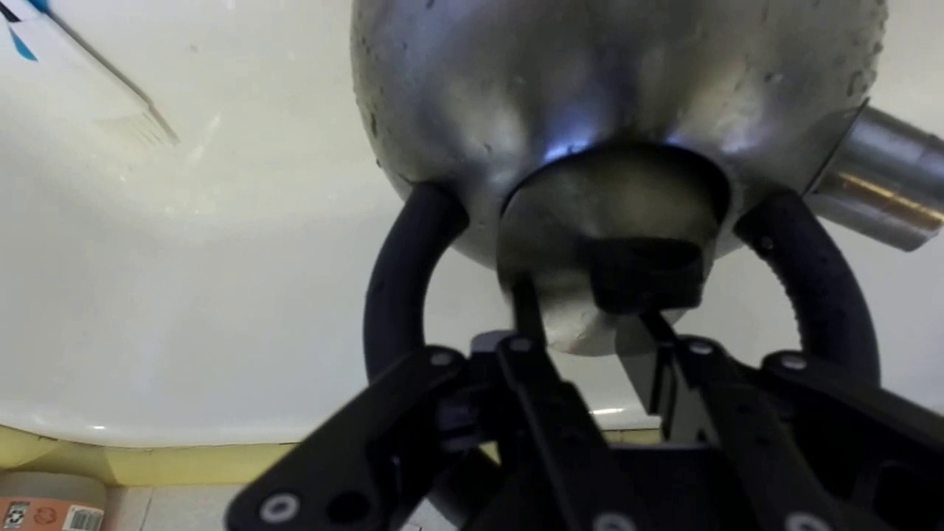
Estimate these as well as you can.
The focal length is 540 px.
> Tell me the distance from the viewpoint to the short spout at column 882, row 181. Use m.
0.153 meters.
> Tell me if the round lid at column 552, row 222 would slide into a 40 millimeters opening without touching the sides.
No.
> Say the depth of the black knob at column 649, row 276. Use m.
0.129 meters.
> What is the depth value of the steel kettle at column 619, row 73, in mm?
120 millimeters.
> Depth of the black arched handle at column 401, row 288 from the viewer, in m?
0.141 meters.
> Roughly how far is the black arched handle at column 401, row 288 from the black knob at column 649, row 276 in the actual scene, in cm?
6.2 centimeters.
